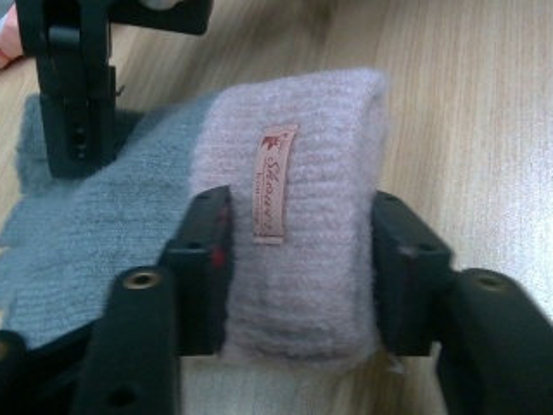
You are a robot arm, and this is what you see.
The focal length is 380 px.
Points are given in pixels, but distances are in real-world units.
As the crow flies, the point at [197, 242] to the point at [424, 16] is 13 cm.
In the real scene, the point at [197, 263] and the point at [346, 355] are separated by 4 cm, point to point.
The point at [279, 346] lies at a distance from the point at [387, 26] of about 13 cm.
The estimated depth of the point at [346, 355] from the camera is 8 cm.
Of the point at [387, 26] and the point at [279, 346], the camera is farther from the point at [387, 26].
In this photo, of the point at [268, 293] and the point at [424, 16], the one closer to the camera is the point at [268, 293].
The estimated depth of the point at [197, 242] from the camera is 7 cm.
